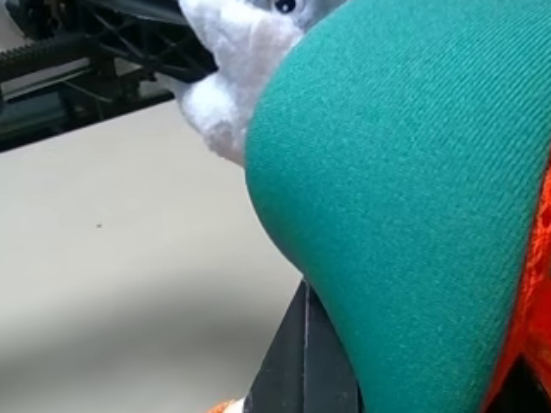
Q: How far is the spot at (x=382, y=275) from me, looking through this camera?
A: It's about 8 cm away.
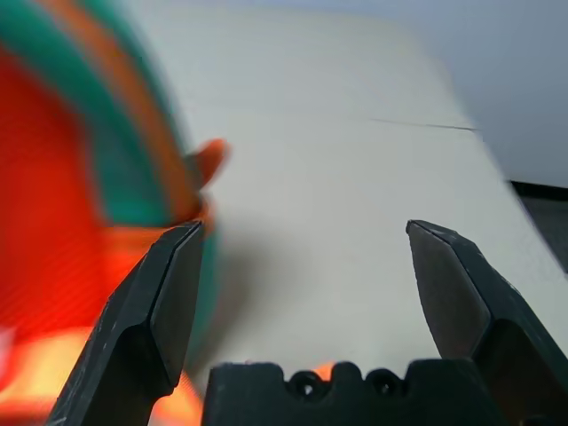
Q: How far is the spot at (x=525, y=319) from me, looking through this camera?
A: It's about 7 cm away.
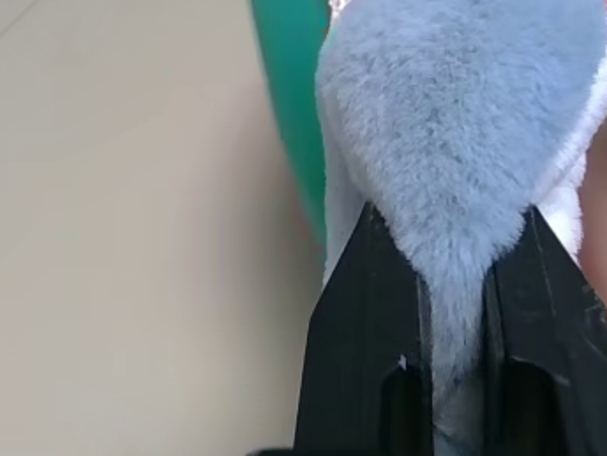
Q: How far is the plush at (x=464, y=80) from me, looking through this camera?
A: It's about 10 cm away.
